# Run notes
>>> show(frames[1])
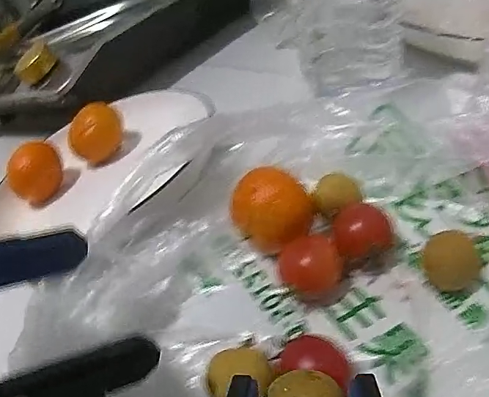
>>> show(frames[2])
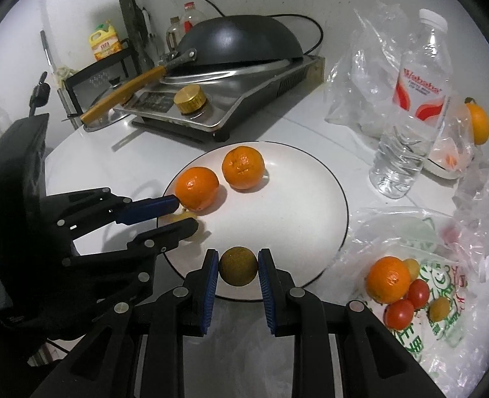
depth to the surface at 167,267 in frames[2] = 17cm
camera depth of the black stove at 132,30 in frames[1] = 39cm
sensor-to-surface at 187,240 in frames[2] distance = 18cm
